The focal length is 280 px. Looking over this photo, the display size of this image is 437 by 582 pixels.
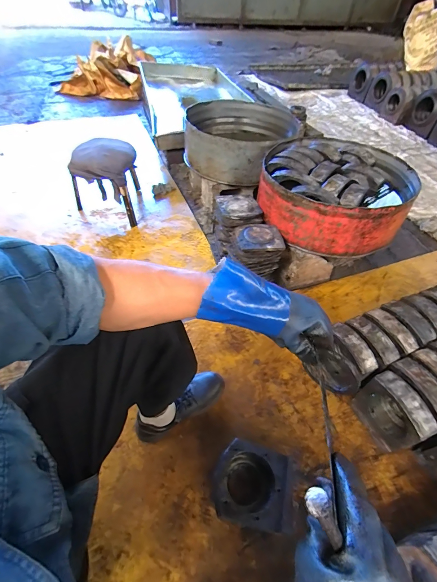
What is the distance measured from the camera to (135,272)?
38.8 centimetres

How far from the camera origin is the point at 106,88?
224.3cm

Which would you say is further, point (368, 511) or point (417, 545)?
point (417, 545)

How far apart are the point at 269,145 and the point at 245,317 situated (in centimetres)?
105.6

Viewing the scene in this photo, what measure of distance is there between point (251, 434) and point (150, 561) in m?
0.356

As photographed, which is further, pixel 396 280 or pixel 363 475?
pixel 396 280

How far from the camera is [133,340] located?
0.426 metres

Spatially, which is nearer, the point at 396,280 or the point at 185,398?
the point at 185,398

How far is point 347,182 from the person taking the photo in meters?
1.014

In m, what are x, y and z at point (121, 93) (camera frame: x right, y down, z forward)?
(-0.787, -1.605, 2.294)

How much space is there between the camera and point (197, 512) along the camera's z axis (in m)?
0.691

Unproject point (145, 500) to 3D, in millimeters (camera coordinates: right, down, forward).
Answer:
(-181, 519, 700)

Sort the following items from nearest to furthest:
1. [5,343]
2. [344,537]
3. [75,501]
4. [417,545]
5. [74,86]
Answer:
[344,537] < [5,343] < [75,501] < [417,545] < [74,86]

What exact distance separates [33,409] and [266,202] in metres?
0.954

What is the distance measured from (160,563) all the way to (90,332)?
1.999 ft

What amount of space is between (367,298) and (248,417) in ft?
2.305

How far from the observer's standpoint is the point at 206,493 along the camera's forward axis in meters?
0.718

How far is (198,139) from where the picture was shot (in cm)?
125.6

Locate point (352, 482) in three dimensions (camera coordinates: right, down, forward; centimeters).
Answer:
(12.8, 18.4, 27.1)

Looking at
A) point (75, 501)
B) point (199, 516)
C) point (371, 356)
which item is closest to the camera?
point (75, 501)

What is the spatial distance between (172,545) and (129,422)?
30.4 cm

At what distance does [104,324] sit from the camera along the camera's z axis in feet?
1.262

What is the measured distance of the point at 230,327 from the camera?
1038mm
